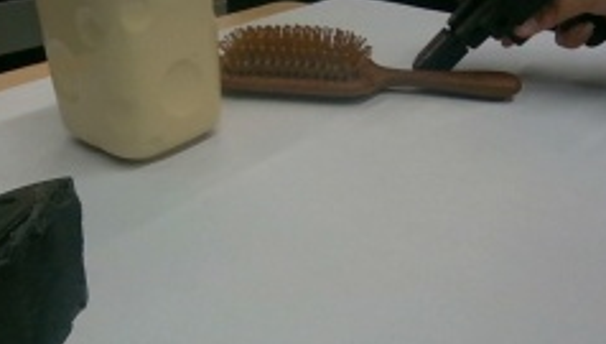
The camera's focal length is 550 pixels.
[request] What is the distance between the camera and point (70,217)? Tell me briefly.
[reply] Looking through the camera, point (70,217) is about 88 millimetres away.
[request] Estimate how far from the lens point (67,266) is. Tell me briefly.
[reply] The z-distance from the camera to point (67,266) is 87 millimetres.
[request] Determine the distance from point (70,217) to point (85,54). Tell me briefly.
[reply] distance from point (70,217) to point (85,54) is roughly 239 millimetres
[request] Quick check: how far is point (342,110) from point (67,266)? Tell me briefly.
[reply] The 3D distance between point (342,110) and point (67,266) comes to 332 millimetres.
